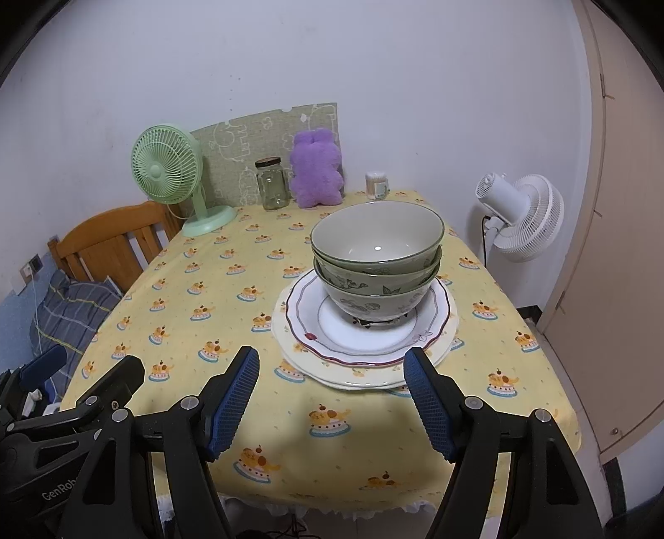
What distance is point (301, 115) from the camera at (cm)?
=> Roughly 63 cm
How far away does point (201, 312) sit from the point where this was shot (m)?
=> Roughly 0.36 m
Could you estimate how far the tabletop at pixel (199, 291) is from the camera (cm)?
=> Roughly 41 cm
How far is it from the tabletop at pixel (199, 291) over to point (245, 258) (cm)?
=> Roughly 11 cm
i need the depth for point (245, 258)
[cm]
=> Roughly 48 cm
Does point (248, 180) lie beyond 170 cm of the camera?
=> No
